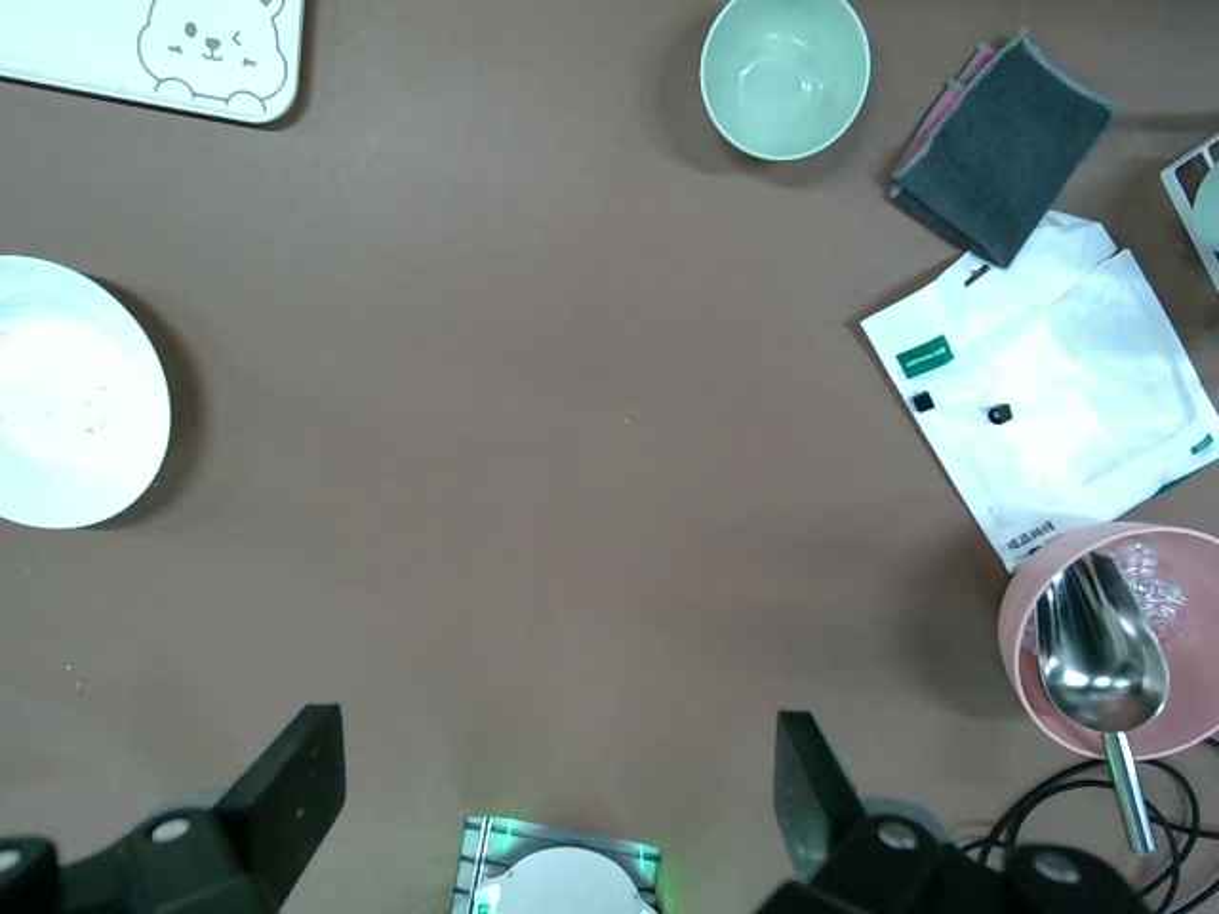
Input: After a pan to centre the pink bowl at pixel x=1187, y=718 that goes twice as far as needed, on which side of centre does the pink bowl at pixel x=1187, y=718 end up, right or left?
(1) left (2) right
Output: 1
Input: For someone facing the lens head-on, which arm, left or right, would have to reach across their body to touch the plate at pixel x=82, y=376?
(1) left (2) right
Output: 1
